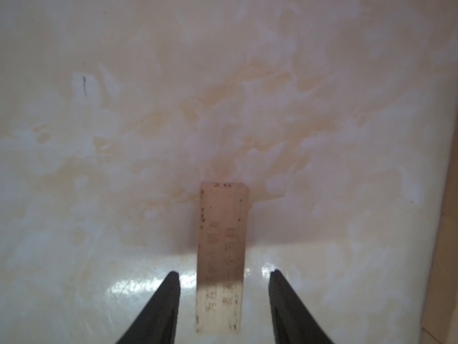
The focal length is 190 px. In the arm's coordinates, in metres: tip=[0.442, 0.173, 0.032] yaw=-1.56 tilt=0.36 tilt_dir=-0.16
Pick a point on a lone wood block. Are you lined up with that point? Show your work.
Lone wood block: pixel (220, 226)
Going straight down, the gripper lands at: (222, 276)
Error right in the picture ≈ -0.002 m
Error up in the picture ≈ 0.026 m
Picture right, in the arm's axes = (cos(yaw), sin(yaw)) = (cos(-1.56), sin(-1.56)) = (0.011, -1.000)
Picture up, in the arm's axes = (-sin(yaw), cos(yaw)) = (1.000, 0.011)
Move = error right * picture right + error up * picture up = -0.002 * (0.011, -1.000) + 0.026 * (1.000, 0.011) = (0.026, 0.002) m
New position = tip + move = (0.442, 0.173) + (0.026, 0.002) = (0.468, 0.175) m
Distance to move = sqrt(0.026^2 + 0.002^2) = 0.026 m
Lined up (within 0.02 m)? 0.026 >= 0.02, so no
